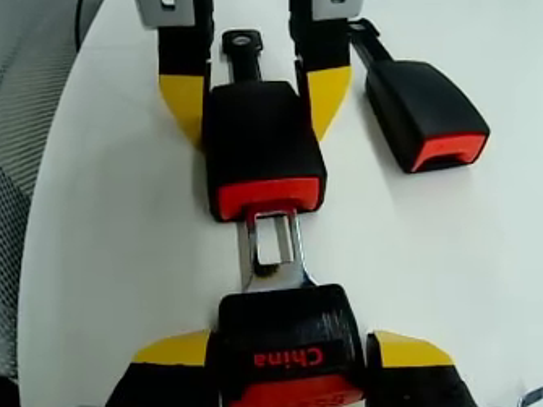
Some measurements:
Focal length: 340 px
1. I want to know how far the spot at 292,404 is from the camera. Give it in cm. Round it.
10cm.
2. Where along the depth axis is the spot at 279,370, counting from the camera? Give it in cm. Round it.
11cm.
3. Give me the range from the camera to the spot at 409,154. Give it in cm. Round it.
16cm.
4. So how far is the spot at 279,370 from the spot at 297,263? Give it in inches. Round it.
2in.
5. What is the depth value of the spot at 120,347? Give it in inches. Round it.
5in.
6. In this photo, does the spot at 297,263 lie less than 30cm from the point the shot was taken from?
Yes.
